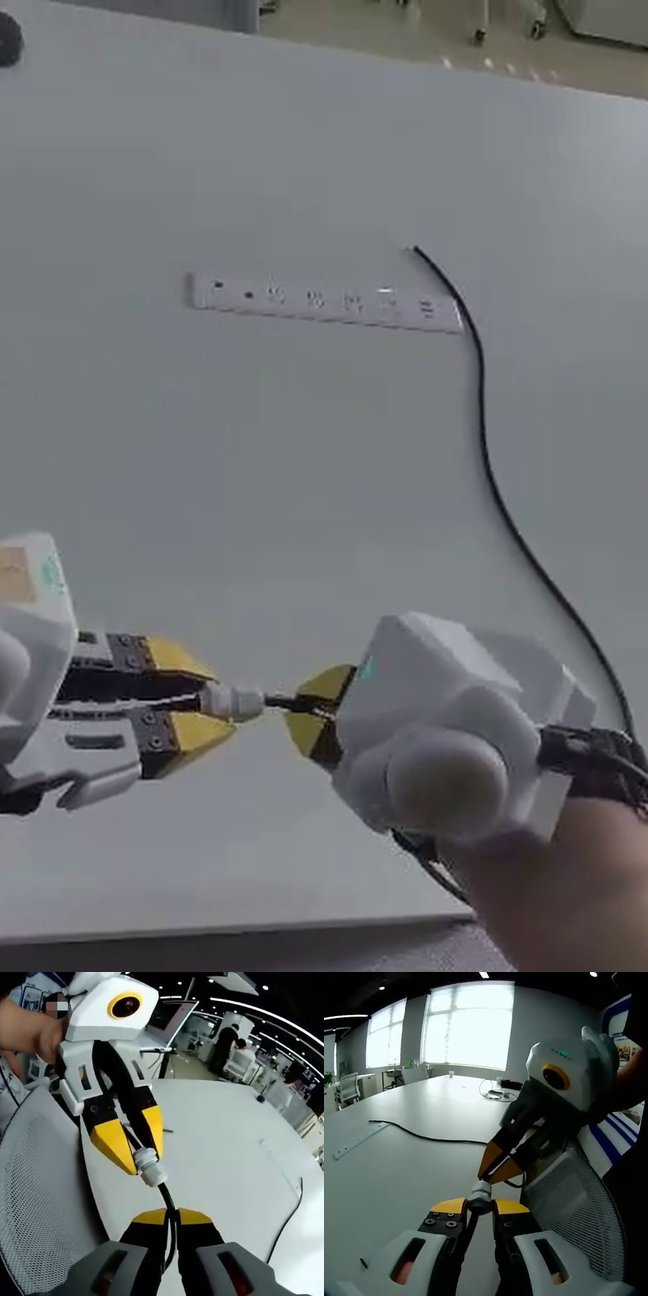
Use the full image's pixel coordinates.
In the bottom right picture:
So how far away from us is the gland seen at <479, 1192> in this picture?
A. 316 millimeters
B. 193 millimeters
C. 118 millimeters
C
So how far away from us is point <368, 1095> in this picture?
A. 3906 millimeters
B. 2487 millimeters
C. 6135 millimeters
B
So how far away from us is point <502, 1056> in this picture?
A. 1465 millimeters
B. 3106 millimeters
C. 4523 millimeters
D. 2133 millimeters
D
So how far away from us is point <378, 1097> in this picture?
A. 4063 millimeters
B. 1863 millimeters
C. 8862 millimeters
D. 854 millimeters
D
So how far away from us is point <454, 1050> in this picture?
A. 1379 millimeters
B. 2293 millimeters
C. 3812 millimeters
B
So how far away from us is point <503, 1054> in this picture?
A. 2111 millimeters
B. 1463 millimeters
A
